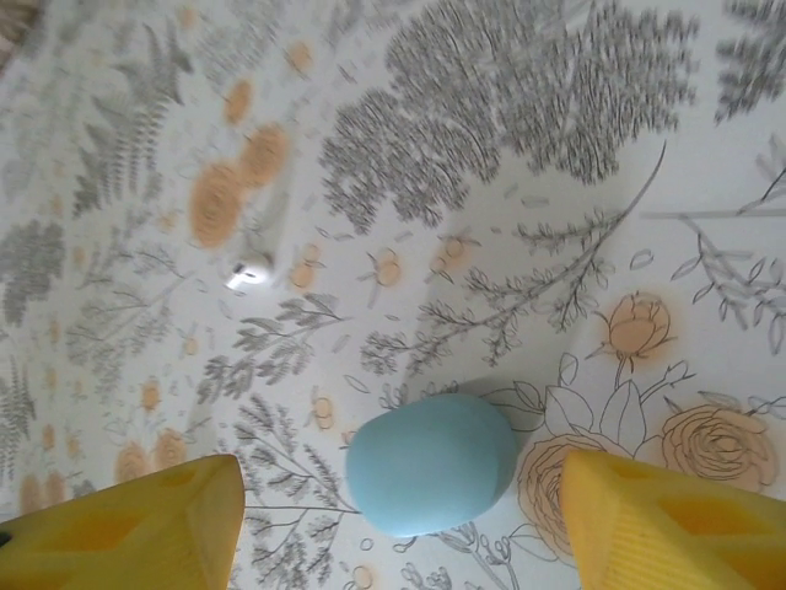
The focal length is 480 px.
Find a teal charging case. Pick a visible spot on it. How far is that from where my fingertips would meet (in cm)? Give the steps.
Where the fingertips would meet: at (402, 477), depth ≈ 9.3 cm
Teal charging case: at (430, 462), depth ≈ 14.9 cm
Ahead = object depth - fingertip depth = 14.9 - 9.3 = 5.6 cm
Right of the fingertips ≈ 0.9 cm
Down from the fingertips ≈ 1.7 cm
Distance = sqrt(ahead^2 + right^2 + down^2) = sqrt(5.6^2 + 0.9^2 + 1.7^2) = 5.9 cm
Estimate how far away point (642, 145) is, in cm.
14.6
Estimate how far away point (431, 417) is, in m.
0.151
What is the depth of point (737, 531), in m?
0.067
